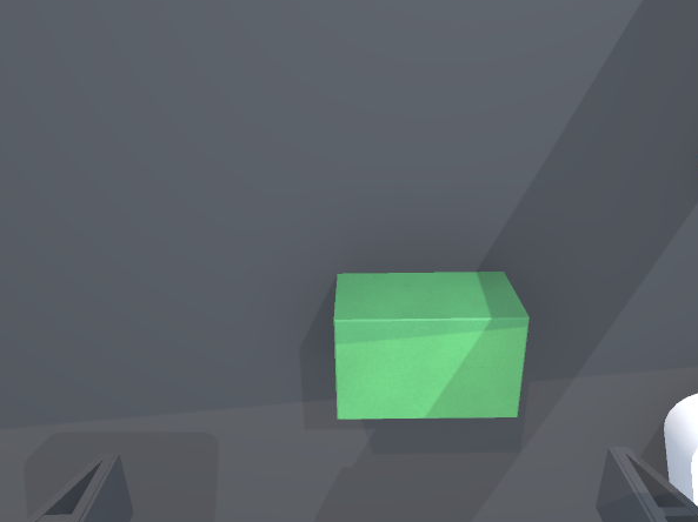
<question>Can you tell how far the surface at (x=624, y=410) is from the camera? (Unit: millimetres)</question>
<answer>239</answer>
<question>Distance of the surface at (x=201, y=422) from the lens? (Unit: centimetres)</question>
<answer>24.5</answer>
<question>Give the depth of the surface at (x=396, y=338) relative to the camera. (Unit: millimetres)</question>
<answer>185</answer>
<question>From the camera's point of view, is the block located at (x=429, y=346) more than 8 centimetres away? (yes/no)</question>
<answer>yes</answer>
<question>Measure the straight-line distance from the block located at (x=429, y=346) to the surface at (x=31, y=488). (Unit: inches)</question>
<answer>7.9</answer>
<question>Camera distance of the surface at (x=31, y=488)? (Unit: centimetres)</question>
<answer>26.1</answer>
